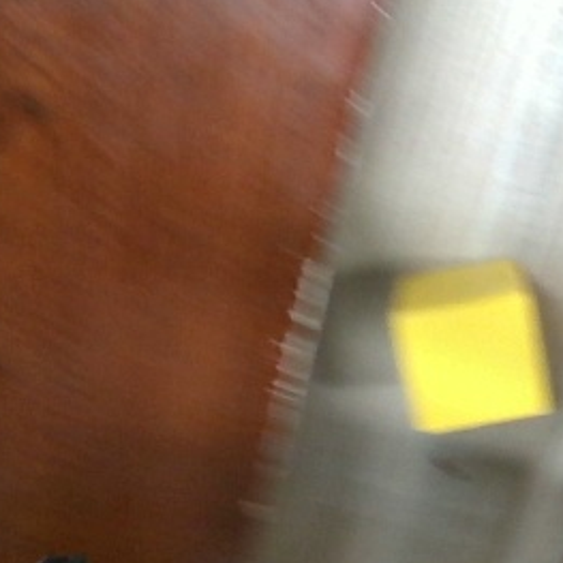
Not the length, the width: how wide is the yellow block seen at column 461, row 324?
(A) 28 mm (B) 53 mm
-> B
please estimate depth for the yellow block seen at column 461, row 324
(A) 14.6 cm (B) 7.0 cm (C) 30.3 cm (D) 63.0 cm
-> C
